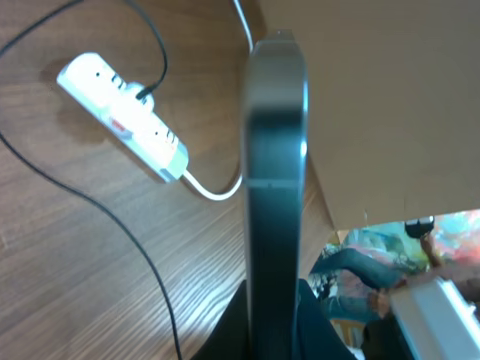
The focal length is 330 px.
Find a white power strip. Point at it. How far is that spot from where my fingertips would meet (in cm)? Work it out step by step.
Where the fingertips would meet: at (273, 295), depth ≈ 9.5 cm
White power strip: at (88, 79), depth ≈ 40.7 cm
Forward = object depth - fingertip depth = 40.7 - 9.5 = 31.2 cm
Right of the fingertips ≈ -23.7 cm
Down from the fingertips ≈ -16.2 cm
Total distance = √(forward² + right² + down²) = √(31.2² + (-23.7)² + (-16.2)²) = 42.4 cm
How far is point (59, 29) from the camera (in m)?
0.414
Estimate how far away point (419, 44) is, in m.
0.730
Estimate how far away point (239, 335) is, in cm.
6.3
